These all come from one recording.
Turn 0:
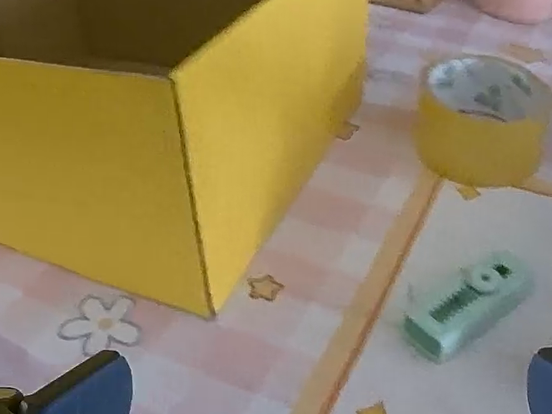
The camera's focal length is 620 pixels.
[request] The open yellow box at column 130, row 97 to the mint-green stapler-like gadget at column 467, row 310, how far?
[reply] 6.2 inches
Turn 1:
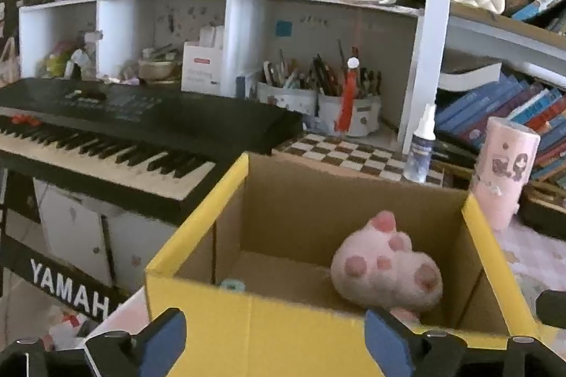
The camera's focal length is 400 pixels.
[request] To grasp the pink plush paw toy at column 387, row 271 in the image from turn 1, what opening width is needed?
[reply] 3.9 inches
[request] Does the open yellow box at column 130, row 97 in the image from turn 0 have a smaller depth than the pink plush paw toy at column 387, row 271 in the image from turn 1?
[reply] yes
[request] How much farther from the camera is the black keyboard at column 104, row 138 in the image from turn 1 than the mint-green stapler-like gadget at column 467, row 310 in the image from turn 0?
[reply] 17.0 inches
